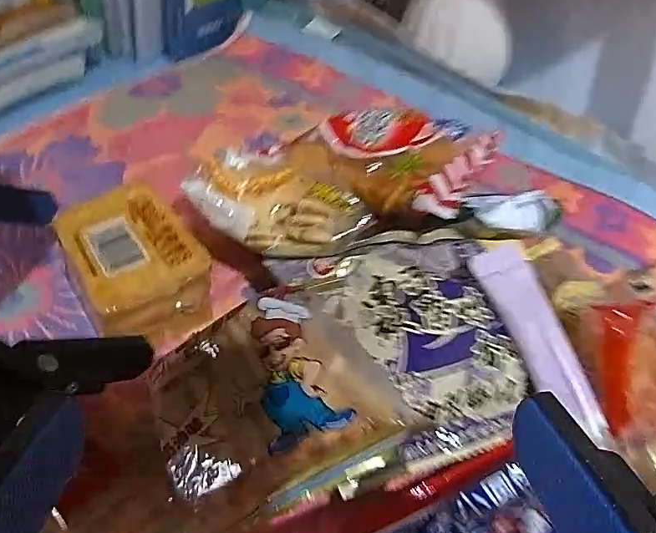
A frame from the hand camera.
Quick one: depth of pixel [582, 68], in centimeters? about 38.6 centimeters
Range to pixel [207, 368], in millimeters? about 174 millimeters
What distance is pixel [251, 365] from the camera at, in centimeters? about 16.4 centimeters
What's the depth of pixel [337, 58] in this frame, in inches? about 16.0 inches
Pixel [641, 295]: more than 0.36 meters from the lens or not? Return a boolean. false
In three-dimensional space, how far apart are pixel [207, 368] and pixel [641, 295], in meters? about 0.183 meters
